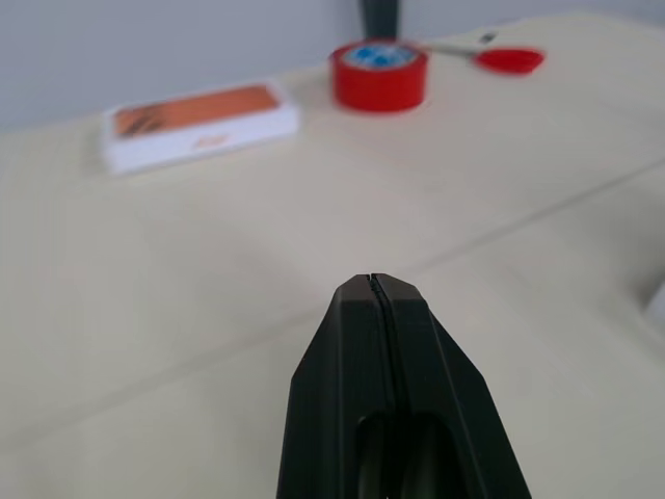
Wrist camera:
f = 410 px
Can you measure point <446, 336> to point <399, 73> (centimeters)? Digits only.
42.1

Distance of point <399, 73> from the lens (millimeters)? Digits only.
436

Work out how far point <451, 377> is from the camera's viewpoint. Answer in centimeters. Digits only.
6.4

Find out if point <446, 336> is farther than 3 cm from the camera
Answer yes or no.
Yes.

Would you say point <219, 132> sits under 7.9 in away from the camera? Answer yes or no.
No.

